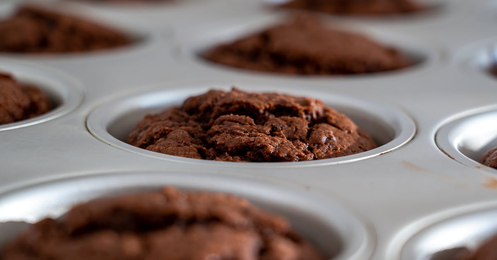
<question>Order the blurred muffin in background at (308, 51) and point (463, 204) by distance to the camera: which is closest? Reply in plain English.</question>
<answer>In the comparison between the blurred muffin in background at (308, 51) and point (463, 204), the closer to the camera is point (463, 204).</answer>
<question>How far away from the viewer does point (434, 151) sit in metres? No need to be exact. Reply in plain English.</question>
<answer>The camera sees point (434, 151) at a depth of 0.19 m.</answer>
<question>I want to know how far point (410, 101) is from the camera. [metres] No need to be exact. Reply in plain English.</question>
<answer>From the viewpoint of this photo, point (410, 101) is 0.22 m away.</answer>
